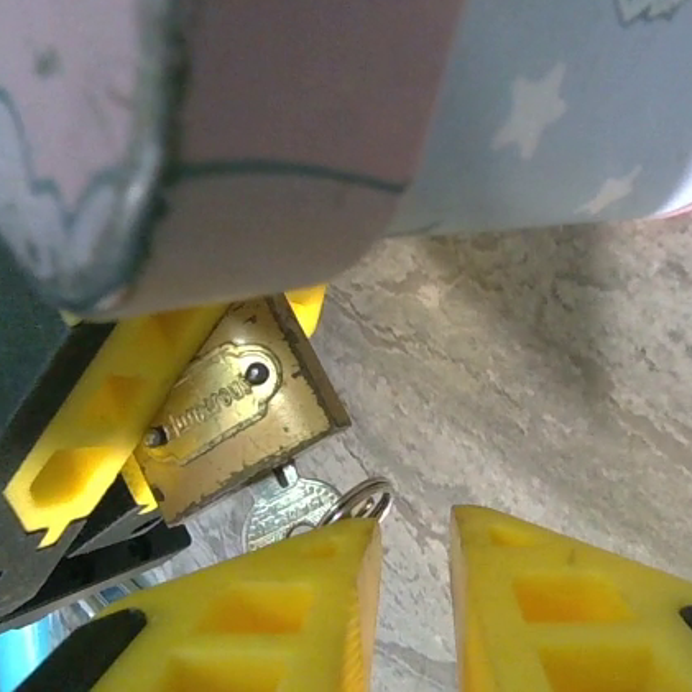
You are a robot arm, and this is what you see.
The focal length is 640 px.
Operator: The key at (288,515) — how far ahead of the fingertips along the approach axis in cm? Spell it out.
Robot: Five centimetres
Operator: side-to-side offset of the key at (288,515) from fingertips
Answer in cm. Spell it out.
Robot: Left by three centimetres
